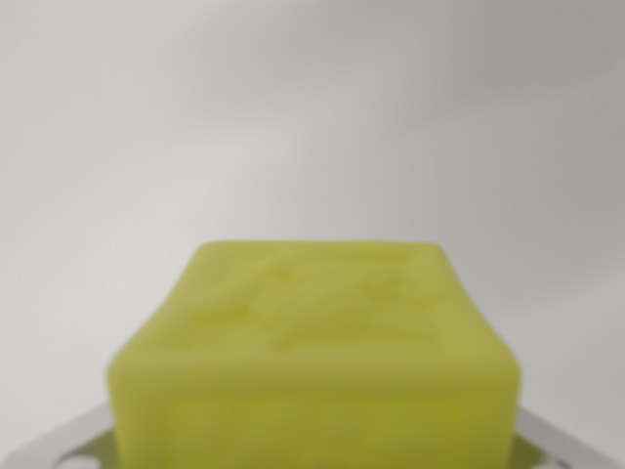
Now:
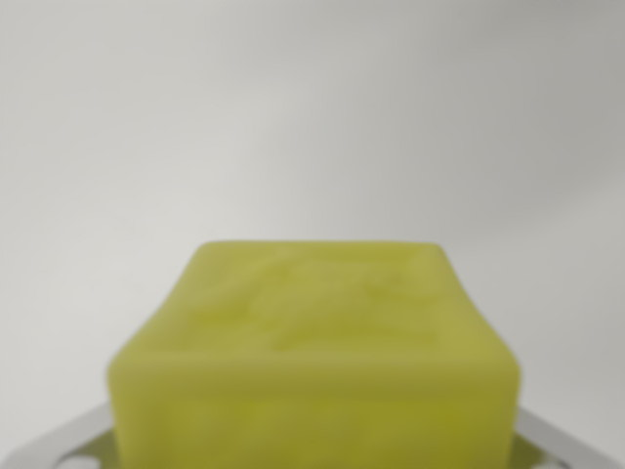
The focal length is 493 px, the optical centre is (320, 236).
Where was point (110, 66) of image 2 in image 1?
[36, 61]
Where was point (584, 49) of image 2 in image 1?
out of view
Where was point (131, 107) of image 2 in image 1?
[65, 115]
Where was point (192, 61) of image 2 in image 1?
[145, 52]
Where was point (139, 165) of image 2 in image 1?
[78, 191]
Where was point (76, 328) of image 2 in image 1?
[7, 396]
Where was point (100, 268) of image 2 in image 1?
[33, 322]
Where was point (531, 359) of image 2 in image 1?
[588, 434]
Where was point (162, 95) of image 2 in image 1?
[106, 98]
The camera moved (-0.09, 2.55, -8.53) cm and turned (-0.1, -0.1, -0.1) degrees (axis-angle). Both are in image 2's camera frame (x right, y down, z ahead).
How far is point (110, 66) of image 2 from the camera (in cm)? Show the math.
Same point in image 1: (36, 61)
Lens distortion: small
Corrected for the turn = (36, 61) rotated by (0.1, 0.1, 0.1) degrees = (37, 60)
Parallax in x = 37 - 110 = -73 px
Pixels from centre = 37 - 320 = -283 px
Depth = (focal length × move right - pixels from centre × move ahead) / parallax = (493 × (-0.09) - (-283) × (-8.53)) / (-73) = (-44.37 - 2413.99) / (-73) = -2458.36 / (-73) = 33.7 cm
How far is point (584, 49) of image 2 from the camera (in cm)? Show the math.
Same point in image 1: out of view, so can't triangulate
Depth by eye ≈ 32.3 cm
